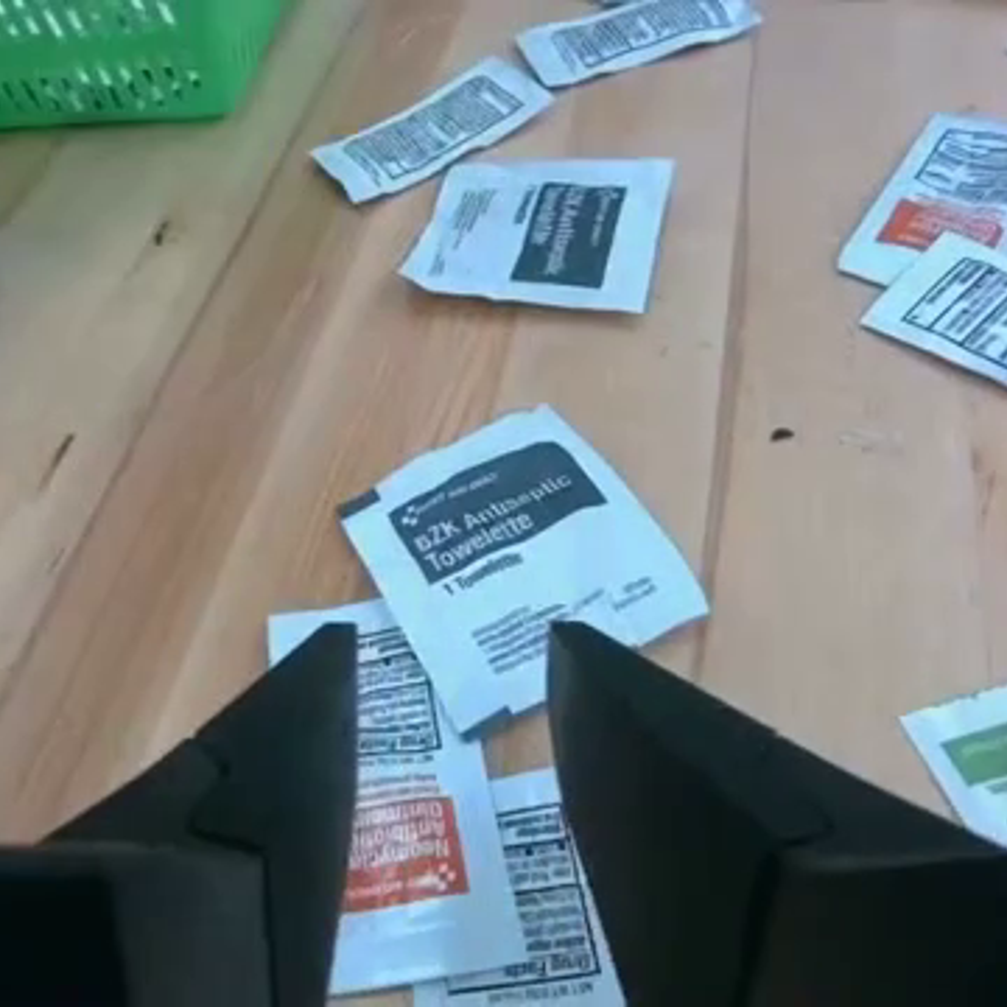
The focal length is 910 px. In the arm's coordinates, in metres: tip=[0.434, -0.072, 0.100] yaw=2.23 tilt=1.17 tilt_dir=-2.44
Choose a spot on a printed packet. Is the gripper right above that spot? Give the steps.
Printed packet: at (974, 183)
Spot straight below the gripper: (473, 838)
Offset right in the picture: about 0.124 m
Offset up in the picture: about 0.129 m
Picture right, in the arm's axes = (cos(yaw), sin(yaw)) = (cos(2.23), sin(2.23)) = (-0.612, 0.790)
Picture up, in the arm's axes = (-sin(yaw), cos(yaw)) = (-0.790, -0.612)
Move = offset right * picture right + offset up * picture up = 0.124 * (-0.612, 0.790) + 0.129 * (-0.790, -0.612) = (-0.178, 0.019) m
Target = tip + move = (0.434, -0.072) + (-0.178, 0.019) = (0.256, -0.053) m
Length of the move = sqrt((-0.178)^2 + 0.019^2) = 0.179 m
Lined up (within 0.02 m)? 0.179 >= 0.02, so no
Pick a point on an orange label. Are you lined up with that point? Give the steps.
Orange label: at (409, 868)
Spot straight below the gripper: (473, 838)
Offset right in the picture: about -0.009 m
Offset up in the picture: about -0.004 m
Picture right, in the arm's axes = (cos(yaw), sin(yaw)) = (cos(2.23), sin(2.23)) = (-0.612, 0.790)
Picture up, in the arm's axes = (-sin(yaw), cos(yaw)) = (-0.790, -0.612)
Move = offset right * picture right + offset up * picture up = -0.009 * (-0.612, 0.790) + (-0.004) * (-0.790, -0.612) = (0.009, -0.005) m
Target = tip + move = (0.434, -0.072) + (0.009, -0.005) = (0.443, -0.077) m
Length of the move = sqrt(0.009^2 + (-0.005)^2) = 0.010 m
Lined up (within 0.02 m)? 0.010 < 0.02, so yes
